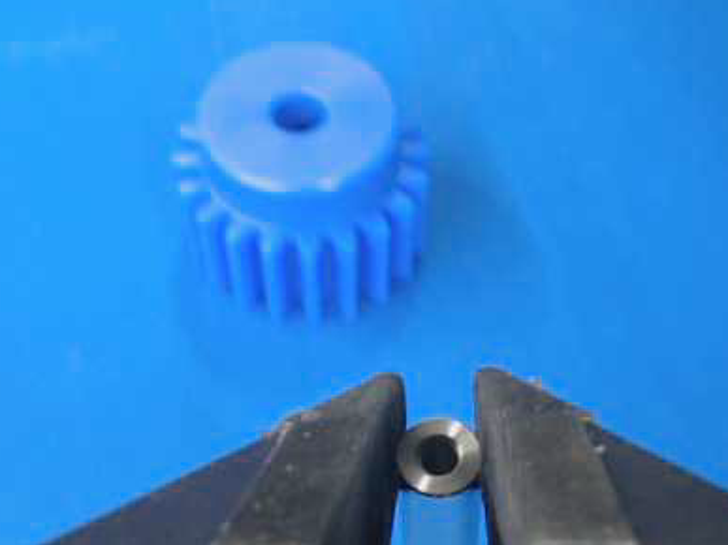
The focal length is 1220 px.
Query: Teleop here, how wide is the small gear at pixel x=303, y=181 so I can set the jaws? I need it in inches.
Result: 2.4 inches
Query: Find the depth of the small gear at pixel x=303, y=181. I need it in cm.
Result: 28.3 centimetres
